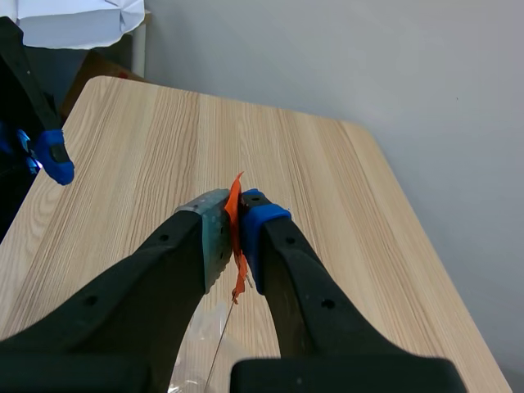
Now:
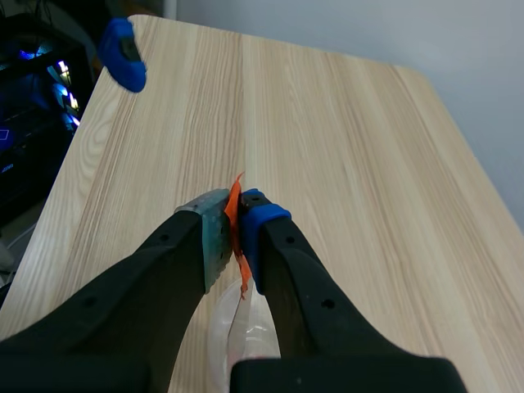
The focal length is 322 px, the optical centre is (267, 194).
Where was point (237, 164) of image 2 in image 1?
hidden
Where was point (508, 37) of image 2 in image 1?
[434, 101]
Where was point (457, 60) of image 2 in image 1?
[394, 118]
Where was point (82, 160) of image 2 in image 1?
[32, 219]
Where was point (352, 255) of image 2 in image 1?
hidden
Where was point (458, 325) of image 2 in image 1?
hidden
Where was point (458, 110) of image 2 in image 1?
[400, 161]
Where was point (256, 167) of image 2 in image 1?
hidden
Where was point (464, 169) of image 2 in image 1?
[400, 218]
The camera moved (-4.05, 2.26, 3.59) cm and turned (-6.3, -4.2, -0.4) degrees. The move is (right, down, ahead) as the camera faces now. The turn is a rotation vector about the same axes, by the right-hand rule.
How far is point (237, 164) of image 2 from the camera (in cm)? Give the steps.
In image 1: hidden, so can't triangulate
Depth ≈ 40.1 cm
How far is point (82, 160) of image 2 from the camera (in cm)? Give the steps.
In image 1: (32, 219)
Lens distortion: small
Without the rotation = (32, 219) rotated by (6.3, 4.2, 0.4) degrees = (67, 182)
Parallax in y = 182 − 160 = 22 px
Pixels from centre = 182 − 194 = -12 px
Depth = (focal length × move down − pixels from centre × move ahead) / parallax = (322 × 2.26 − (-12) × 3.59) / 22 = (727.72 − (-43.08)) / 22 = 770.8 / 22 = 35.0 cm
